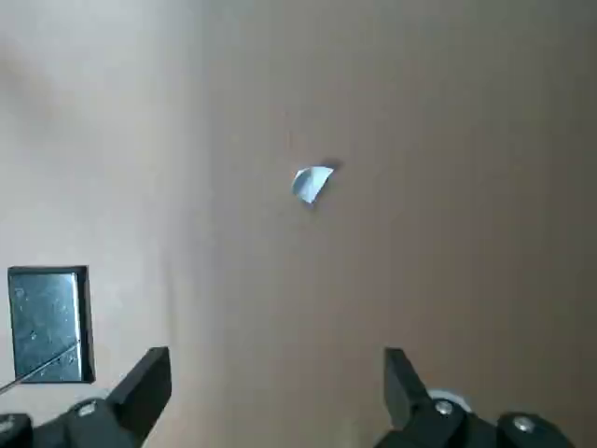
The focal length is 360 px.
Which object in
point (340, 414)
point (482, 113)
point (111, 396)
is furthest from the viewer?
point (340, 414)

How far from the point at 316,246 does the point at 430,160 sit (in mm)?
239

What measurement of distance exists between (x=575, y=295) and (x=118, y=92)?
0.847 metres

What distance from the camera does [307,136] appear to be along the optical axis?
0.602 m

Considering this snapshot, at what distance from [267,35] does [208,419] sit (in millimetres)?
667

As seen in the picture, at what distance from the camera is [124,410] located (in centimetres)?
10.5

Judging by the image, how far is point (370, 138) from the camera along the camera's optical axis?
600 mm

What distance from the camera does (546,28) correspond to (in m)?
0.582

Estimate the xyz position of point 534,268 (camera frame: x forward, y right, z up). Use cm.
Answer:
(61.0, 39.9, -7.3)

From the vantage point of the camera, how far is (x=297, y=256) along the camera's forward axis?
615 millimetres

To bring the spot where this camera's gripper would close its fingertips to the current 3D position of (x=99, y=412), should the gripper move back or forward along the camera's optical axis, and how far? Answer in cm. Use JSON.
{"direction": "back", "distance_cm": 6.1}

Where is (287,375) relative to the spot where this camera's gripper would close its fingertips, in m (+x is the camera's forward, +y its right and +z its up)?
(0.474, -0.012, -0.208)

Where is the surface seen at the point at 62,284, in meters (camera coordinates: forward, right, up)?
(0.607, -0.403, -0.099)

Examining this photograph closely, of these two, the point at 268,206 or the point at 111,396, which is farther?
the point at 268,206

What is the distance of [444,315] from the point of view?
0.619 m

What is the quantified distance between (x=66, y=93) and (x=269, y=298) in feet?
1.594

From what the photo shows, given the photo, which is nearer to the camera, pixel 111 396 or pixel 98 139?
pixel 111 396

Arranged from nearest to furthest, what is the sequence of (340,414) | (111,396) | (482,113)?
(111,396) < (482,113) < (340,414)

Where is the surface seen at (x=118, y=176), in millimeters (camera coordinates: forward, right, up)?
(611, -309, 83)

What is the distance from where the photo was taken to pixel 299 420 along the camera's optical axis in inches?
24.99

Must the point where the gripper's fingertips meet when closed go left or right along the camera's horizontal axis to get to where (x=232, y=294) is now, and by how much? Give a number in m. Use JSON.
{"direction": "left", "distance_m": 0.107}

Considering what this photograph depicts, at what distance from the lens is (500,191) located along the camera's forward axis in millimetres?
602

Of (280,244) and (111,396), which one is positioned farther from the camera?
(280,244)

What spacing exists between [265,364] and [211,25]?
579 millimetres

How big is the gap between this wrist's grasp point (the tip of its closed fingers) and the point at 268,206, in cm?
46.5

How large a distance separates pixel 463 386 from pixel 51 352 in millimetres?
715

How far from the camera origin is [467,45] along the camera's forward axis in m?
0.586
